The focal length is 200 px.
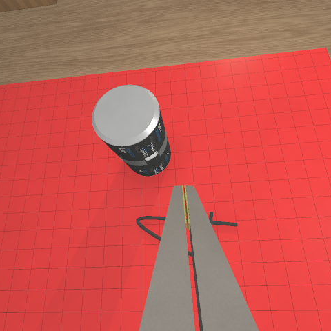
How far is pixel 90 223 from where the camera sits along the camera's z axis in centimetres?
28.7

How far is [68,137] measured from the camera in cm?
33.3

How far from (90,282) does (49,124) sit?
0.834ft

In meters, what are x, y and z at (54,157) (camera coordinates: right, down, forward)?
(-0.176, -0.014, 0.325)

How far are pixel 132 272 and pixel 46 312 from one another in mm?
118

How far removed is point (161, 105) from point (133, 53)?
1.27 m

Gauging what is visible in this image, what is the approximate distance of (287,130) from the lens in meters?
0.29

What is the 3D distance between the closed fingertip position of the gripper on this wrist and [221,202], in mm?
152

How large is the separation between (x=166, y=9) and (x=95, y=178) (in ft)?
5.39

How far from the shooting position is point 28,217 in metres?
0.30

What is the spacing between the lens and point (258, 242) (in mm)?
255

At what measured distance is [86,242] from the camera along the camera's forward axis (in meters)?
0.28

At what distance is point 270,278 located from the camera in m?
0.24

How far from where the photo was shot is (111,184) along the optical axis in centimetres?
30.0

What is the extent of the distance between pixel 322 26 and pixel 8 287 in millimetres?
1885

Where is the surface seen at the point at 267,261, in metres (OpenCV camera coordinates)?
(0.124, 0.118, 0.247)

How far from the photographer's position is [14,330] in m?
0.26

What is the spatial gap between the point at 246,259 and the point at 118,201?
0.18m

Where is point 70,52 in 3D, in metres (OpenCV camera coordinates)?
(-0.675, -0.803, 1.464)
